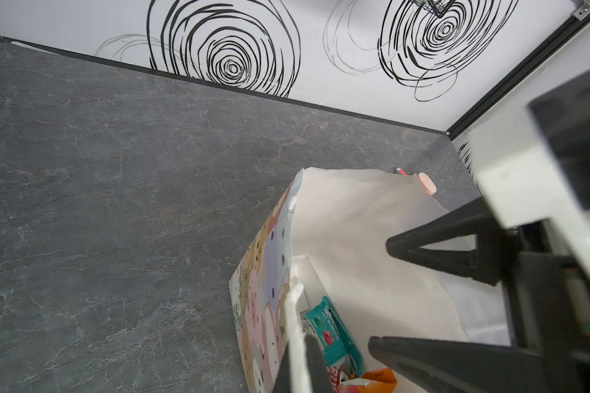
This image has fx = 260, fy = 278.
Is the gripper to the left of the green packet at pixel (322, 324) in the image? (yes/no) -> yes
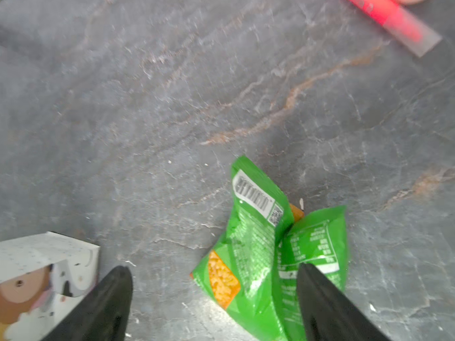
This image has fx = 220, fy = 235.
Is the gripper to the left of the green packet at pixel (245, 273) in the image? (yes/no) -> yes
